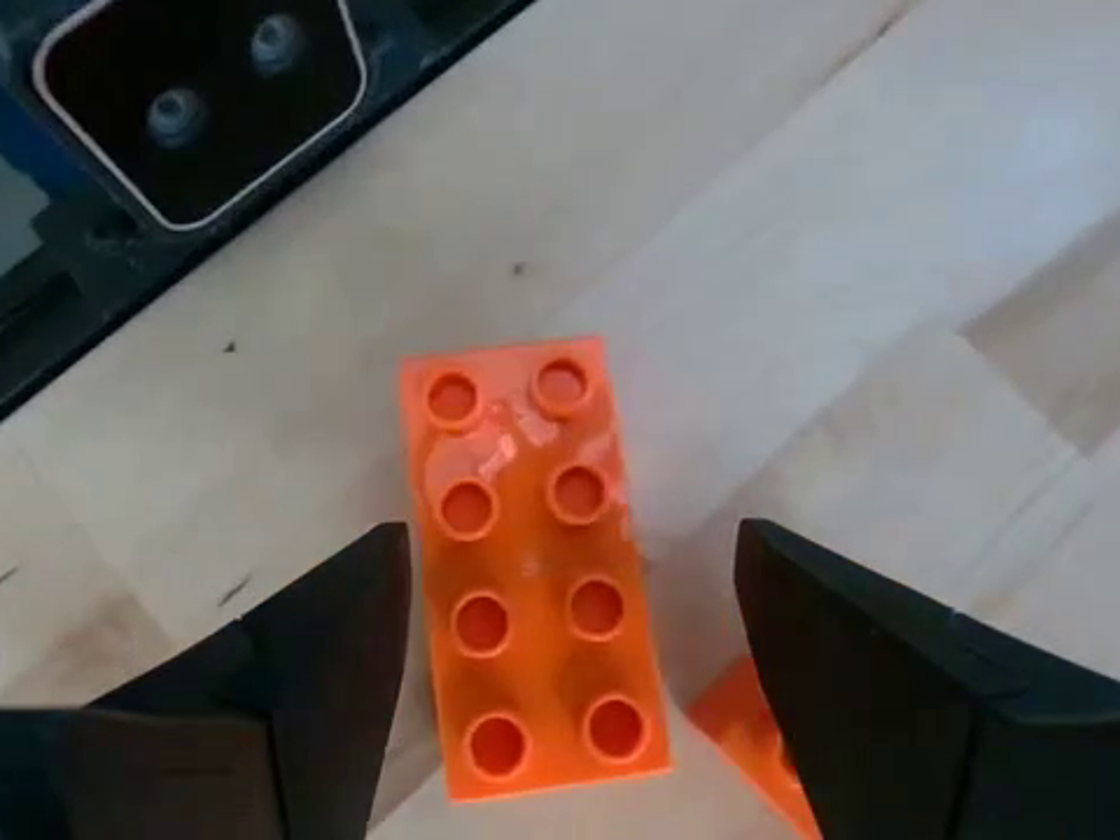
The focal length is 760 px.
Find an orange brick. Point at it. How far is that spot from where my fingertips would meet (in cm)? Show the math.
Where the fingertips would meet: at (584, 551), depth ≈ 10.9 cm
Orange brick: at (526, 561), depth ≈ 10.7 cm
Ahead = object depth - fingertip depth = 10.7 - 10.9 = -0.2 cm
Right of the fingertips ≈ -0.8 cm
Down from the fingertips ≈ 0.1 cm
Straight-line distance = sqrt(ahead^2 + right^2 + down^2) = sqrt((-0.2)^2 + (-0.8)^2 + 0.1^2) = 0.8 cm
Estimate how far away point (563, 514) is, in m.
0.106
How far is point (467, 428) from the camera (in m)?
0.109
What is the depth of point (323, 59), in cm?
11.1
